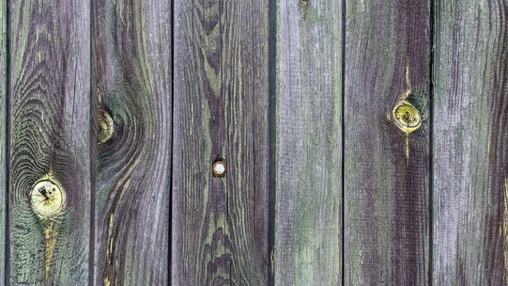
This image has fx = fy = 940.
The camera's distance to the knot in wood located at (47, 198) comes out to 1.23 meters.
Relative to the camera, pixel (353, 240) sits at a depth of 1.23 meters.
Going straight from pixel (497, 178) to the knot in wood located at (47, 198) covers 0.59 meters.
Pixel (161, 177) is at a depth of 1.24 meters.
Looking through the camera, pixel (497, 178) is about 1.23 meters away.
